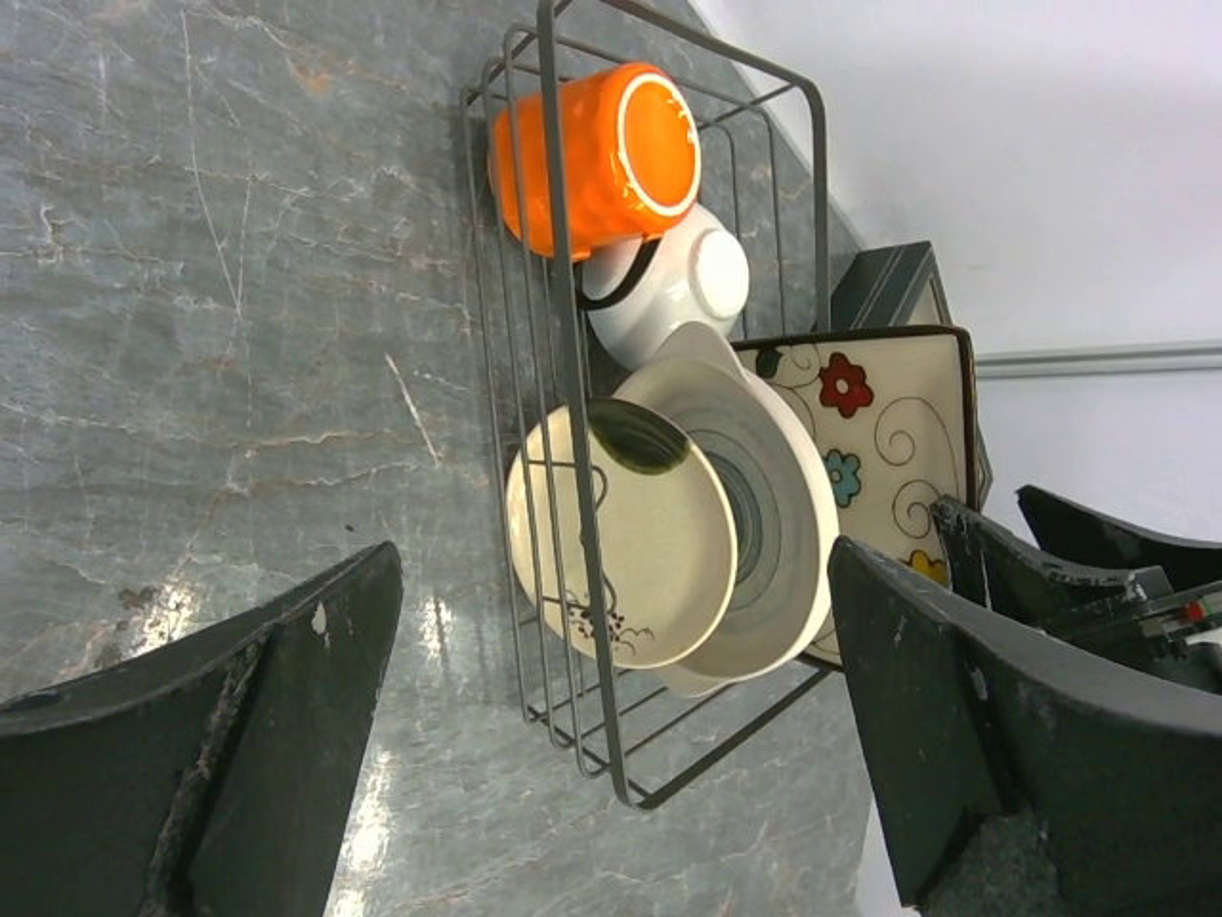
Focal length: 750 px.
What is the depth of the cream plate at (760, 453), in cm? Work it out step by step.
Real span ~ 18.2 cm
Edge pixels: (707, 327), (759, 672)
Span in the image = sqrt((759 - 707)**2 + (672 - 327)**2) = 349 px
Distance = focal length * real span / span in the image = 750 * 18.2 / 349 = 39.1 cm
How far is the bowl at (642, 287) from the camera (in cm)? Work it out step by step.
Real span ~ 10.4 cm
Edge pixels: (592, 324), (743, 254)
Span in the image = sqrt((743 - 592)**2 + (324 - 254)**2) = 166 px
Distance = focal length * real span / span in the image = 750 * 10.4 / 166 = 47.0 cm
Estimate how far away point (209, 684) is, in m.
0.080
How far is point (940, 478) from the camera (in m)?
0.402
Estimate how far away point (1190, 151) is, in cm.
61.9
